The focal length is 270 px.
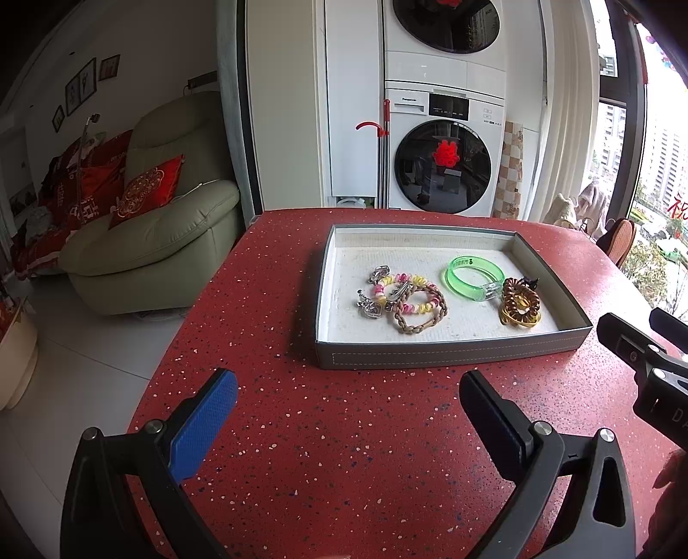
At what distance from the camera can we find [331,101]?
98.8 cm

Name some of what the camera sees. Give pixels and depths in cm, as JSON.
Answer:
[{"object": "tray", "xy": [451, 357], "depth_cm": 20.7}, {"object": "red table", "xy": [345, 451], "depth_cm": 16.5}]

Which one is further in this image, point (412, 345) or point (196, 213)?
point (196, 213)

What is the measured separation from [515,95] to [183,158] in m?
1.815

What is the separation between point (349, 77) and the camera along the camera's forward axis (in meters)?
0.901

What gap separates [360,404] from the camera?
19.6 cm

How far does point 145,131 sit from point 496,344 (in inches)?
73.28

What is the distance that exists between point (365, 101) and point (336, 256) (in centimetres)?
103.6

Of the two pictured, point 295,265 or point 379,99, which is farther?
point 379,99

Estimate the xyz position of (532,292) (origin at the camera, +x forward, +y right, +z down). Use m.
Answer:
(0.245, 0.207, -0.002)

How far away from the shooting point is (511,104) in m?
0.951

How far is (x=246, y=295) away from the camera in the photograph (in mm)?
307

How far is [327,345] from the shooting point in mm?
199

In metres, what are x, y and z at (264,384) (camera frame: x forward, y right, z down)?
(0.211, -0.071, 0.078)

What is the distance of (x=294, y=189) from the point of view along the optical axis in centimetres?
98.3

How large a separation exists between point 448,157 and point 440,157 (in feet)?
0.142

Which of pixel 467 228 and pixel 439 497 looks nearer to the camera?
pixel 439 497

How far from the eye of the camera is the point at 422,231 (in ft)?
1.183
